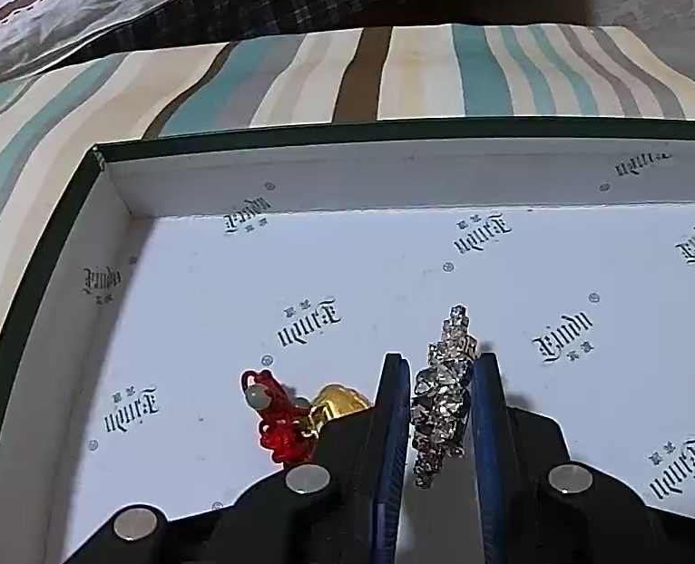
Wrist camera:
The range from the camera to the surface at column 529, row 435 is 87 mm.
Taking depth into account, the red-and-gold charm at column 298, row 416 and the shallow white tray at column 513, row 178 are 94 mm apart.
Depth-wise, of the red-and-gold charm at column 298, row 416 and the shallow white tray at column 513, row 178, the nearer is the red-and-gold charm.
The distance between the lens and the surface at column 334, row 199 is 176 mm.
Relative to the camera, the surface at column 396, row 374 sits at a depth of 109 mm.
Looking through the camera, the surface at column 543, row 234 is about 163 mm away.
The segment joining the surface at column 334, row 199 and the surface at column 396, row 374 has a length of 82 mm.
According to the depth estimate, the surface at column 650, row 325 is 140 mm from the camera.
